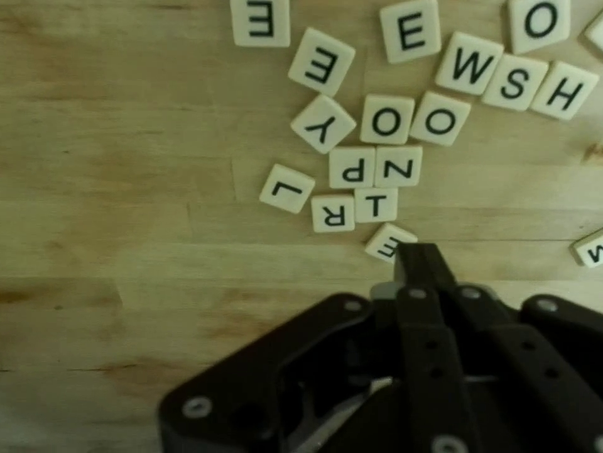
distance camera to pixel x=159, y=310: 249 millimeters.
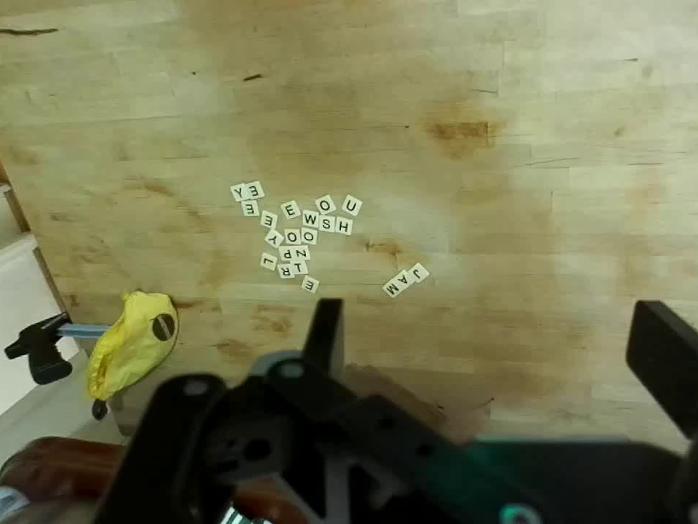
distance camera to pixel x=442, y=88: 493 millimeters.
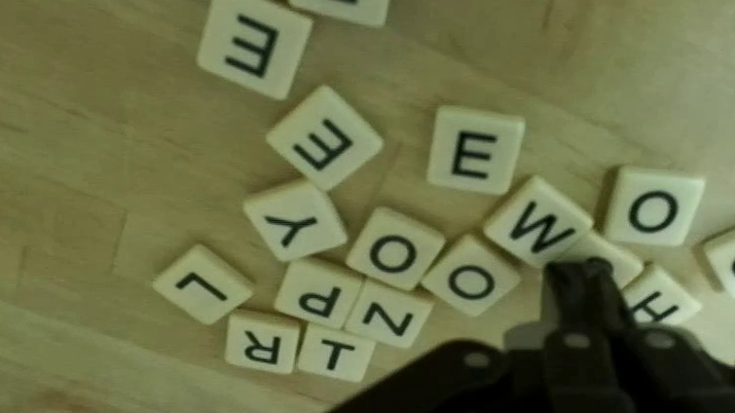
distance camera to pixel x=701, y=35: 136 millimeters.
